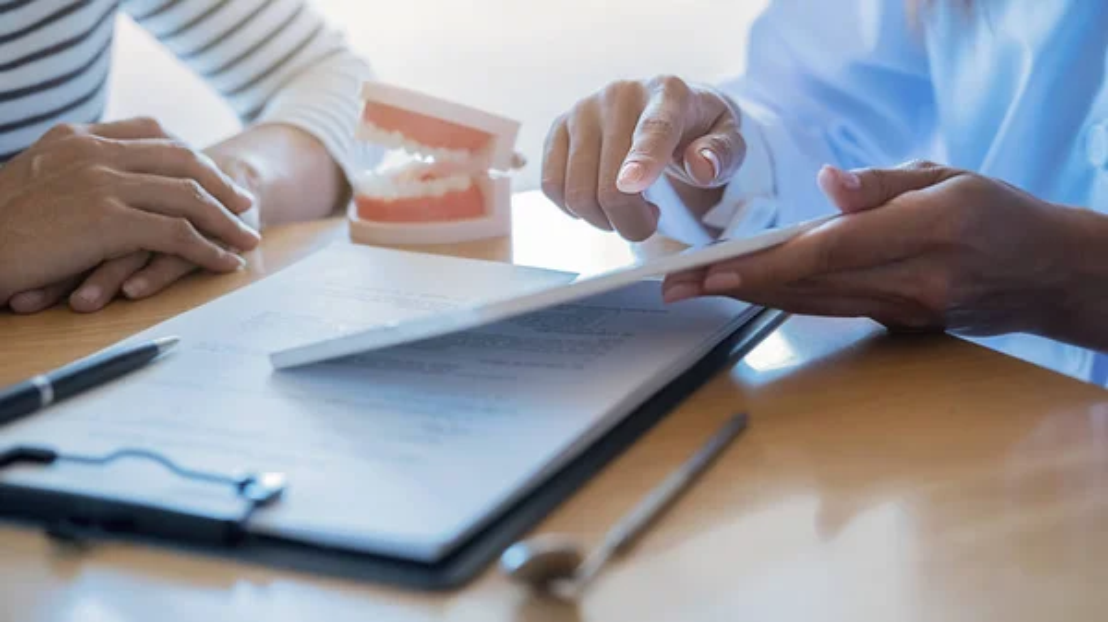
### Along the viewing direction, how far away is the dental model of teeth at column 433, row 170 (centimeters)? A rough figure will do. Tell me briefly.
About 69 centimeters.

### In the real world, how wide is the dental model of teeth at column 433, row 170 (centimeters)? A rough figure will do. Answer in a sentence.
It's about 6 centimeters across.

